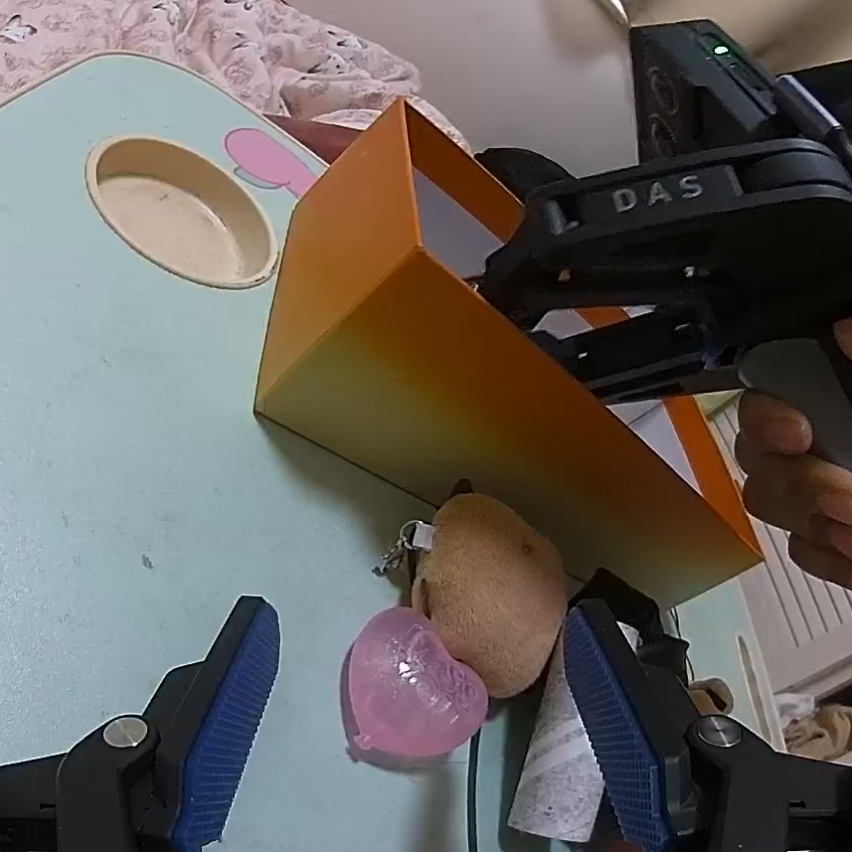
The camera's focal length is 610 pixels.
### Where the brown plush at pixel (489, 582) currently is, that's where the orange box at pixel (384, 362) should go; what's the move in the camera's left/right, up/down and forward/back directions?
Right: 2.8 cm / down: 5.8 cm / forward: 0.5 cm

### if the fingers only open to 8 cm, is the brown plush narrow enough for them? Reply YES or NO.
YES

